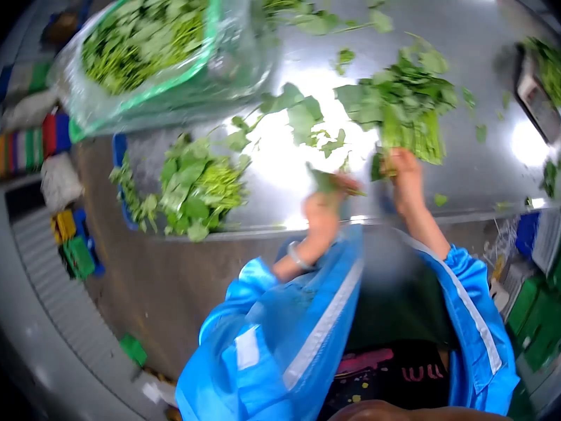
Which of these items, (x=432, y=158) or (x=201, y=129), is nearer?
(x=432, y=158)

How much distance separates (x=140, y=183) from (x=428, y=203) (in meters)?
1.04

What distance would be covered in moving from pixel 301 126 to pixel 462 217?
1.912 ft

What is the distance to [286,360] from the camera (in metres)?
0.17

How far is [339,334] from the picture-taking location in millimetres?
192

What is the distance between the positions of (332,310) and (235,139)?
1.756 feet

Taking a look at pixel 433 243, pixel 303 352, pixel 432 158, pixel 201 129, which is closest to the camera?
pixel 303 352

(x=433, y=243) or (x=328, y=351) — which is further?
(x=433, y=243)

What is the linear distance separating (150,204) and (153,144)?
0.774 feet

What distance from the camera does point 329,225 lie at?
13.80 inches

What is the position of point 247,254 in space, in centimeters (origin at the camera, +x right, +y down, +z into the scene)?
(-26.3, 34.5, 168.5)

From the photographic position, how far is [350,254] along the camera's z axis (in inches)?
12.50

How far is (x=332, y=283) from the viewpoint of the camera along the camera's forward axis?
0.26m

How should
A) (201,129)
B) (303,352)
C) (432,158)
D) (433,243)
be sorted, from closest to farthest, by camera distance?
(303,352), (433,243), (432,158), (201,129)

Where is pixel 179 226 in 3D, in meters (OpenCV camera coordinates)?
(-0.316, 0.048, 0.620)

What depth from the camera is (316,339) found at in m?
0.19

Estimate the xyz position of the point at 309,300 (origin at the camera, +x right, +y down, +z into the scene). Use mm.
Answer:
(34, 108, 243)

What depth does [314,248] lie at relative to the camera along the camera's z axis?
0.36 meters

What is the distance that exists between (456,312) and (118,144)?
1.60 m

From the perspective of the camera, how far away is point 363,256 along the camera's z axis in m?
0.30

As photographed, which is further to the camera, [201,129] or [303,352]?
[201,129]

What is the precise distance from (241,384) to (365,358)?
0.13 meters

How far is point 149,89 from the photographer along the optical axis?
0.32m
